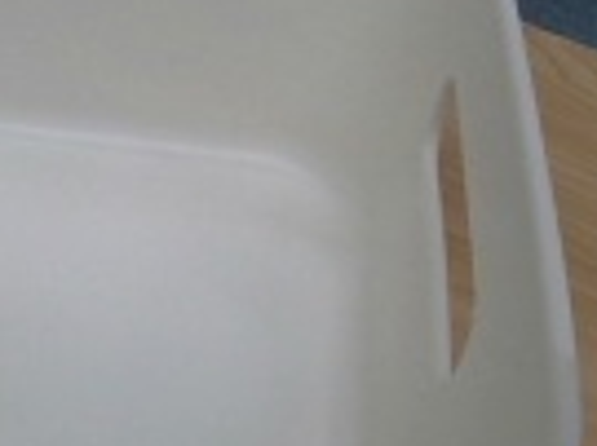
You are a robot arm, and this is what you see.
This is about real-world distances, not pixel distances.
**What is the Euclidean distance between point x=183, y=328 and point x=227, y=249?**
3.0 centimetres

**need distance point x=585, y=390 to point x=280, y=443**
7.8 centimetres

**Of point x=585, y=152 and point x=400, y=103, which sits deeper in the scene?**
point x=585, y=152

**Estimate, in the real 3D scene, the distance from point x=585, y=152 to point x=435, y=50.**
10.9 centimetres

